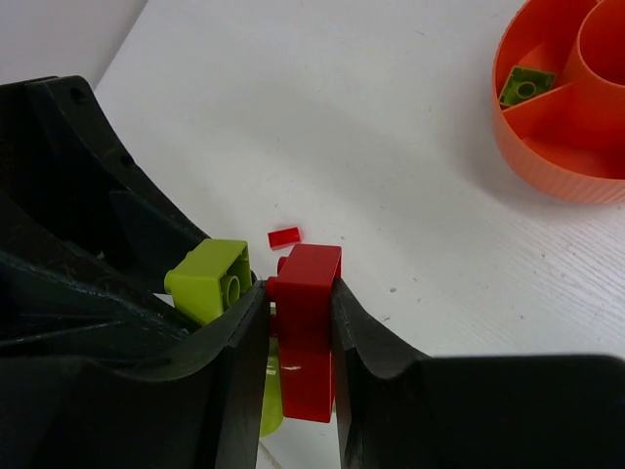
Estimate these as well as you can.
The distance between the camera and the surface at [517, 196] comes out to 32.4 cm.
The distance between the camera and the surface at [248, 106] comes out to 44.9 cm.
The difference in camera distance, the surface at [341, 209] minus the surface at [352, 372], is 32.3 cm.
